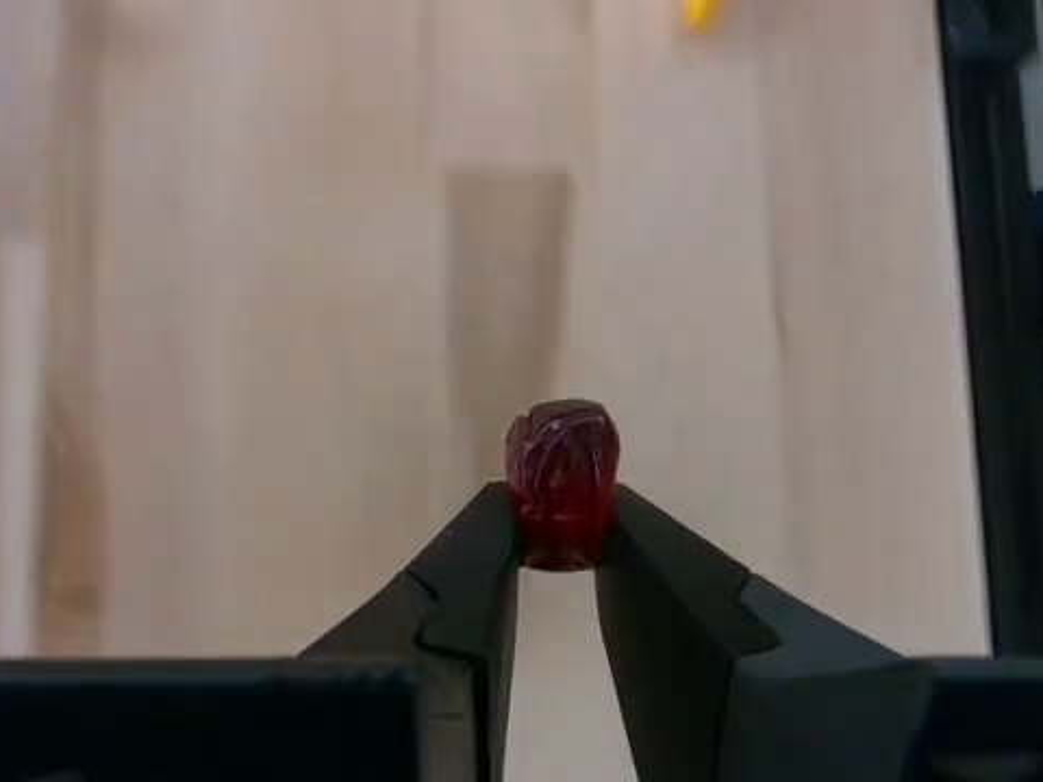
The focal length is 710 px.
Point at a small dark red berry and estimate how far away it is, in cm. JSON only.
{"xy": [559, 483], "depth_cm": 9.7}
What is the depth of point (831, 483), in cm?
17.5
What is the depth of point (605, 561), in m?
0.093
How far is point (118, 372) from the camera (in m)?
0.164
